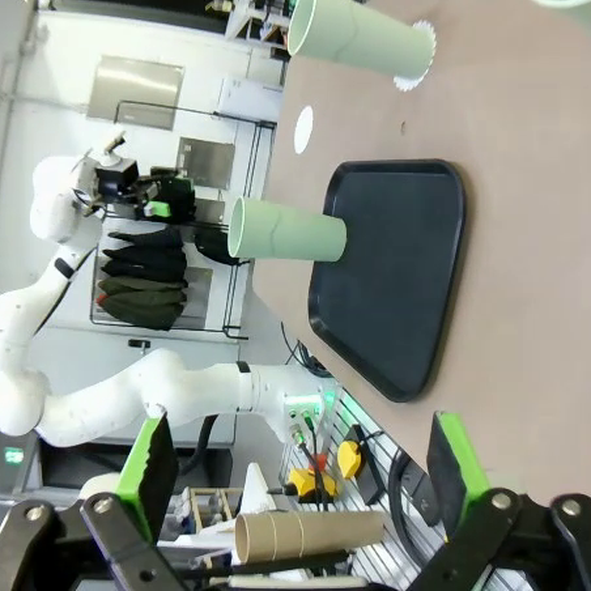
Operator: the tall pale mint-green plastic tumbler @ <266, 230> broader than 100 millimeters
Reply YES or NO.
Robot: NO
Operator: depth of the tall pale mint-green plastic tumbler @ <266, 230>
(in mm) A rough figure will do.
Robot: 628 millimeters
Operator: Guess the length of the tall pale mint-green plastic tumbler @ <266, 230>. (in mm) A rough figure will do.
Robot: 173 millimeters
